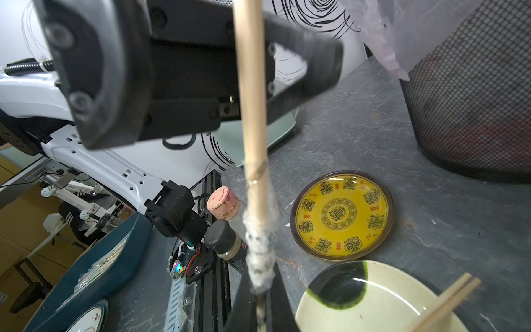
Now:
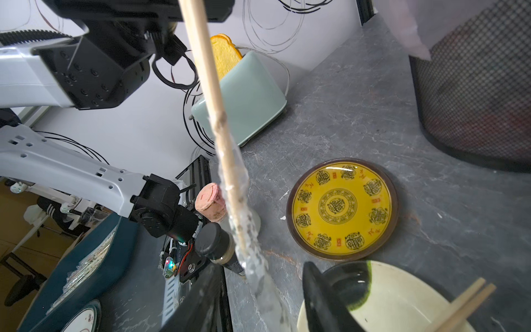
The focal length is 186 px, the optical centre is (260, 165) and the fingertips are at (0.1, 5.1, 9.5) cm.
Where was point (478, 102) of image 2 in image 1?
[456, 116]
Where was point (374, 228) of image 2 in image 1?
[371, 233]
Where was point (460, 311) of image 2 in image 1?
[447, 303]
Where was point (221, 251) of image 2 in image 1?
[227, 246]
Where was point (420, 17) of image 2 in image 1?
[396, 47]
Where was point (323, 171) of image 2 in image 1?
[327, 182]
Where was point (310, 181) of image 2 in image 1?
[314, 192]
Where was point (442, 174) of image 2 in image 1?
[437, 185]
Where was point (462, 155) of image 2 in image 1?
[454, 168]
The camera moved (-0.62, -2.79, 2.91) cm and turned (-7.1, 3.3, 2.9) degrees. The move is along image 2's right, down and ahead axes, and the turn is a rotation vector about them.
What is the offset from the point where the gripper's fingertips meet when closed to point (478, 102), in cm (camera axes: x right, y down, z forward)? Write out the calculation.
Match in image 1: (456, 116)
Lens distortion: small
Corrected for the turn = (456, 116) rotated by (7.1, -3.3, -2.9) degrees = (439, 84)
Parallax in x = 439 - 478 = -39 px
Pixels from centre = 439 - 260 = 179 px
Depth = (focal length * move right - pixels from centre * move ahead) / parallax = (186 * (-0.62) - 179 * 2.91) / (-39) = (-115.32 - 520.89) / (-39) = -636.21 / (-39) = 16.3 cm
Right of the camera ~ 19.2 cm
Down from the camera ~ -5.1 cm
Offset = (right, down, depth) - fingertips = (19.2, -5.1, 16.3) - (0.1, 5.1, 9.5) = (19.1, -10.2, 6.8) cm
Would the fingertips close on that exact spot? no
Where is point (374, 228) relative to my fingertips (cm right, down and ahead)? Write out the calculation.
Match in image 1: (371, 233)
Lens distortion: small
Corrected for the turn = (371, 233) rotated by (7.1, -3.3, -2.9) degrees = (356, 201)
Parallax in y = 201 - 228 = -27 px
Pixels from centre = 201 - 165 = 36 px
Depth = (focal length * move down - pixels from centre * move ahead) / parallax = (186 * (-2.79) - 36 * 2.91) / (-27) = (-518.94 - 104.76) / (-27) = -623.7 / (-27) = 23.1 cm
Right of the camera ~ 14.2 cm
Down from the camera ~ 7.3 cm
Offset = (right, down, depth) - fingertips = (14.2, 7.3, 23.1) - (0.1, 5.1, 9.5) = (14.1, 2.2, 13.6) cm
Would the fingertips close on that exact spot? no
